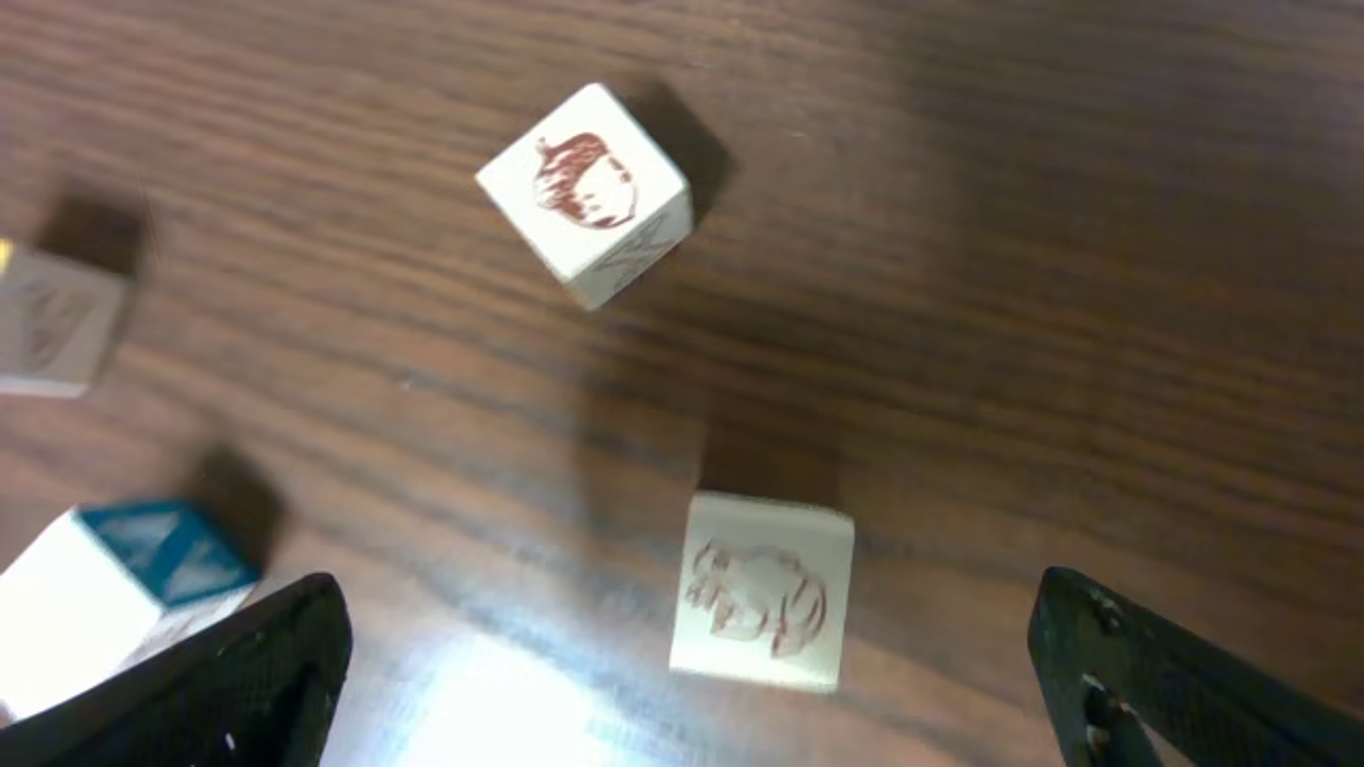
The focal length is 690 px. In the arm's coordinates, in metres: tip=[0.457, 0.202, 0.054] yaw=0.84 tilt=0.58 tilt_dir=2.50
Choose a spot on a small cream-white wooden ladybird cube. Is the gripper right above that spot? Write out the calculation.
Small cream-white wooden ladybird cube: pixel (585, 184)
Spot straight below the gripper: (685, 600)
Offset right in the image: about -0.019 m
Offset up in the image: about 0.078 m
Image right, in the arm's axes = (cos(yaw), sin(yaw)) = (cos(0.84), sin(0.84)) = (0.667, 0.745)
Image up, in the arm's axes = (-sin(yaw), cos(yaw)) = (-0.745, 0.667)
Move = offset right * image right + offset up * image up = -0.019 * (0.667, 0.745) + 0.078 * (-0.745, 0.667) = (-0.071, 0.038) m
New position = tip + move = (0.457, 0.202) + (-0.071, 0.038) = (0.386, 0.240) m
Length of the move = sqrt((-0.071)^2 + 0.038^2) = 0.081 m
Lined up (within 0.02 m)? 0.081 >= 0.02, so no
